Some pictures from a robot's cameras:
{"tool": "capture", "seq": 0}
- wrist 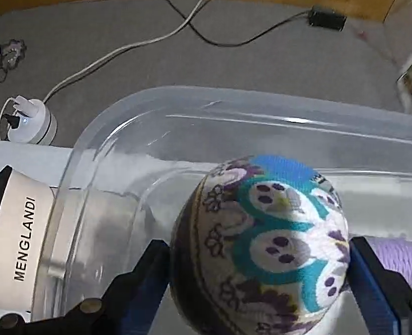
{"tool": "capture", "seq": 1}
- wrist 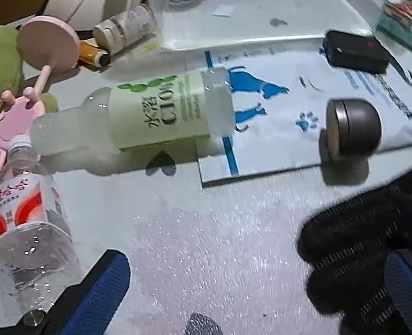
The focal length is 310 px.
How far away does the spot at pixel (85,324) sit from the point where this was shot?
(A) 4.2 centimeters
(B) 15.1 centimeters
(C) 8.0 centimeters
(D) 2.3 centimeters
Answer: C
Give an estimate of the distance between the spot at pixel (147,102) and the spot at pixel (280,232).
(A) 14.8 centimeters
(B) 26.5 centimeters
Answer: A
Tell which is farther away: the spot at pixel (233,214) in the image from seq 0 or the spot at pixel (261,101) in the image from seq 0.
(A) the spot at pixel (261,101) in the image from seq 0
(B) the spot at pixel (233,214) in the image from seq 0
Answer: A
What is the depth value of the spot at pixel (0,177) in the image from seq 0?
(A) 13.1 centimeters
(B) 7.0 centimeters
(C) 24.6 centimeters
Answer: C
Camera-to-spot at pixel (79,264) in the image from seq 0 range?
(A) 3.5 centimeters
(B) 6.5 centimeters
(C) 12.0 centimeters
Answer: C
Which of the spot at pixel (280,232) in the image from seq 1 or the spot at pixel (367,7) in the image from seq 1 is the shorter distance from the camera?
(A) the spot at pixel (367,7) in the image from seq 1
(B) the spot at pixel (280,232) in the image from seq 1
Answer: B
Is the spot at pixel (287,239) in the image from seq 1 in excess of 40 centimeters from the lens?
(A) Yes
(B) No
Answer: B
